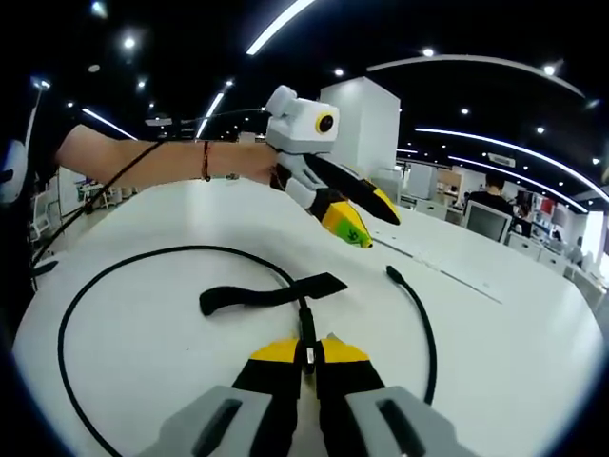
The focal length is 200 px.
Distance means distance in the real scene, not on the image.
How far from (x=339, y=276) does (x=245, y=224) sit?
22.8 cm

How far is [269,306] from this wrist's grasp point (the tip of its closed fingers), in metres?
0.052

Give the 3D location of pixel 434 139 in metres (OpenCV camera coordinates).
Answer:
(3.554, -2.892, 4.257)

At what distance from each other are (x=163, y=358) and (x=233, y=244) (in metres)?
0.199

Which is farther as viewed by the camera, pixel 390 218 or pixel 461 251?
pixel 461 251

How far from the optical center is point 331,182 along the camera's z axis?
0.768 feet

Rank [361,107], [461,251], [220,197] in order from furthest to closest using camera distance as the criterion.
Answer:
[361,107] → [220,197] → [461,251]

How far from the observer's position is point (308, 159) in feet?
0.712

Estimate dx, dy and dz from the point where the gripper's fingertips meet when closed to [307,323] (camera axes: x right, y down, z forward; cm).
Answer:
(-1.1, 0.0, 0.2)

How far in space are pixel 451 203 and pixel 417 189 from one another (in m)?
0.554

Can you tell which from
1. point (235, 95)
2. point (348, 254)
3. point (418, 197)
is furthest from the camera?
point (235, 95)

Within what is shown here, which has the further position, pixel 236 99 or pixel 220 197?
pixel 236 99

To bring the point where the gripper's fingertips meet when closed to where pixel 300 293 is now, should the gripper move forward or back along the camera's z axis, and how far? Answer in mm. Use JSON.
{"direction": "forward", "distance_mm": 49}

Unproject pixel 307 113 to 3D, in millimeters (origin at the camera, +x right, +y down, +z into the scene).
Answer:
(0, -132, 175)

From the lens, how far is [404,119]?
11.913 ft

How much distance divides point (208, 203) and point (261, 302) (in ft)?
1.585

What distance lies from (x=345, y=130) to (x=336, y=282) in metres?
2.934

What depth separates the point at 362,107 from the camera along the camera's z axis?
7.405ft

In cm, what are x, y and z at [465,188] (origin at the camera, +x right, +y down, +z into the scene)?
(486.5, -167.8, 459.2)

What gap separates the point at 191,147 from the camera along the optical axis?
22.3 cm

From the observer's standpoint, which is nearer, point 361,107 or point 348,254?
point 348,254

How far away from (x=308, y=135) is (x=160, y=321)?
0.223 metres

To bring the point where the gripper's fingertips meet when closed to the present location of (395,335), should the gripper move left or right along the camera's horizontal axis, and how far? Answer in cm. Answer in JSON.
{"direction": "right", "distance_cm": 5.7}

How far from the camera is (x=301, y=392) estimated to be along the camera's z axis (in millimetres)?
88

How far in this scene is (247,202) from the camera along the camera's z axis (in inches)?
23.23

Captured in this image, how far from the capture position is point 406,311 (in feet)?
0.532

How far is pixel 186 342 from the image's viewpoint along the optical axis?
105 mm
